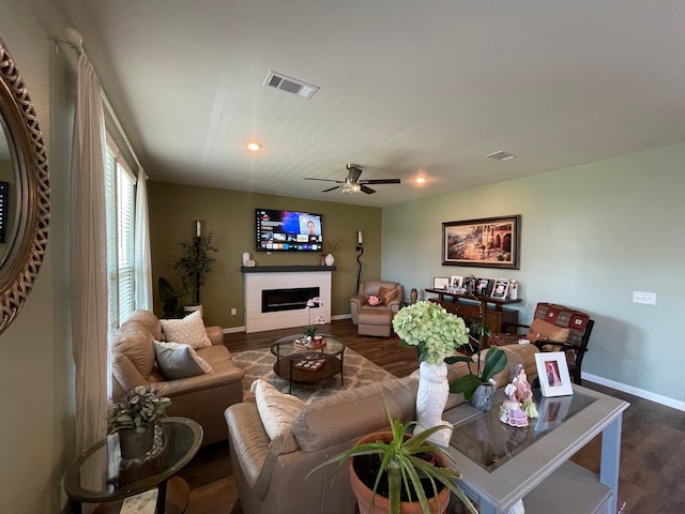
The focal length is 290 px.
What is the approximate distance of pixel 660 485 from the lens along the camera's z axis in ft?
6.48

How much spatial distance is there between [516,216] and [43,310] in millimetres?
5040

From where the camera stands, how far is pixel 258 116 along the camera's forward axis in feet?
8.20

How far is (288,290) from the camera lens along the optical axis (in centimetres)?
588

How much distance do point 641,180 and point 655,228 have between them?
55 centimetres

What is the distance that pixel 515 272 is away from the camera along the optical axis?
4.43 m

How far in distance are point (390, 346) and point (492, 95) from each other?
3718mm

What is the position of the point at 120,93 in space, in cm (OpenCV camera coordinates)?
(-165, -121, 215)

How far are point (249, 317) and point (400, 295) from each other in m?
3.02

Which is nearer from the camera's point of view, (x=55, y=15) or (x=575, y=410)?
(x=55, y=15)

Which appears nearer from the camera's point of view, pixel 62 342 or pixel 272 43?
pixel 62 342

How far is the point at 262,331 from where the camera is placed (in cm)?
558

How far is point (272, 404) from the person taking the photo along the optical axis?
155 cm

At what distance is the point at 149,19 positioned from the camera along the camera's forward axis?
1.47 m

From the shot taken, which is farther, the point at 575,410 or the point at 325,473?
the point at 575,410

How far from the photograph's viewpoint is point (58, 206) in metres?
1.34

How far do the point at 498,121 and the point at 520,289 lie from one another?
280 cm

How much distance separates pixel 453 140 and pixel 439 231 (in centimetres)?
283

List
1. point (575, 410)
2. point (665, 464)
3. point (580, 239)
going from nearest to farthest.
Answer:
1. point (575, 410)
2. point (665, 464)
3. point (580, 239)

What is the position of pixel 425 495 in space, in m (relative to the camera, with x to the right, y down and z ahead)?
(0.25, 0.72, 0.87)

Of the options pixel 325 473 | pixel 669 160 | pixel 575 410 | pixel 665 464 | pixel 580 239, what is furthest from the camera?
pixel 580 239

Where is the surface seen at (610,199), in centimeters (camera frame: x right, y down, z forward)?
(318, -68, 345)

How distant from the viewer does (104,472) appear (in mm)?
1329
